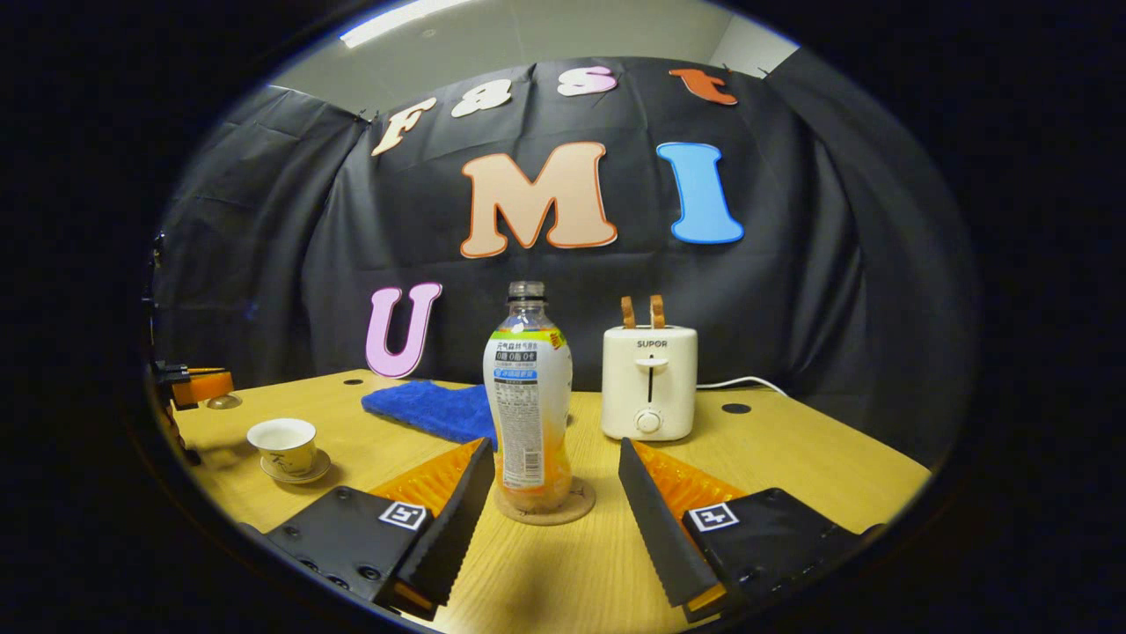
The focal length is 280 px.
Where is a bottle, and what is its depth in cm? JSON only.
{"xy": [525, 364], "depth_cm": 16.9}
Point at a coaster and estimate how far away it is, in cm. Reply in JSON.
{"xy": [576, 504], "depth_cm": 20.8}
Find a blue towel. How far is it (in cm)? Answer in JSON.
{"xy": [447, 412], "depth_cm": 38.2}
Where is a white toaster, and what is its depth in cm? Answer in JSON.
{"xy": [647, 353], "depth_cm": 32.9}
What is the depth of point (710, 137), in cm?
49.7
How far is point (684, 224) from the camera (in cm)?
53.9
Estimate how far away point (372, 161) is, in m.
0.775
